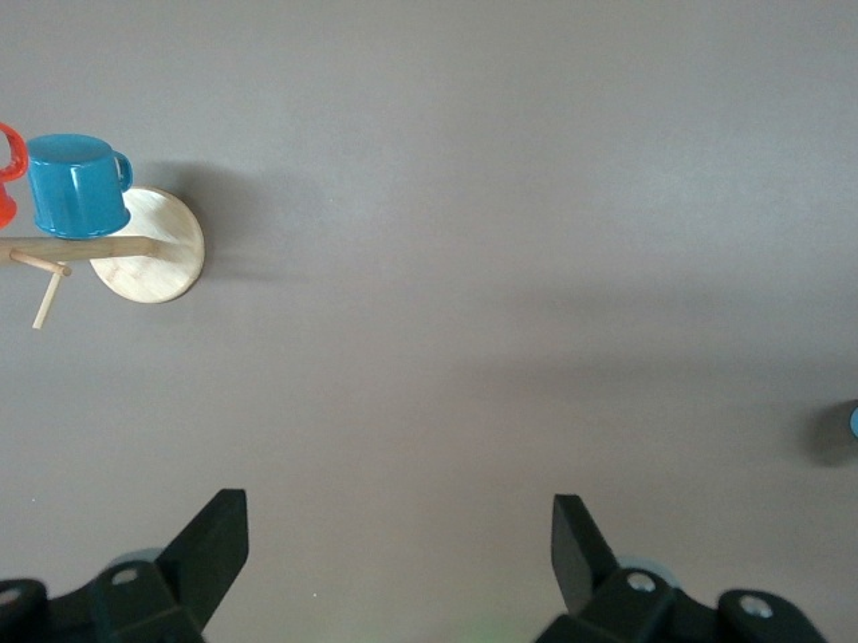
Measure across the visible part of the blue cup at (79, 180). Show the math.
True size ≈ 9.0 cm
Opposite edges: (79, 134), (79, 239)
Apparent size = 239 - 134 = 105 px
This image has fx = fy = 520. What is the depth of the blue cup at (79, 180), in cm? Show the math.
Depth = focal length × true size / apparent size = 520 × 9.0 / 105 = 44.6 cm
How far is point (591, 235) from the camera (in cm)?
59.0
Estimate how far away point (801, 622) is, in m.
0.10
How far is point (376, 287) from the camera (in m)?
0.60
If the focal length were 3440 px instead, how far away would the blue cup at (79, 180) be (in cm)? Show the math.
Depth = focal length × true size / apparent size = 3440 × 9.0 / 105 = 294.9 cm
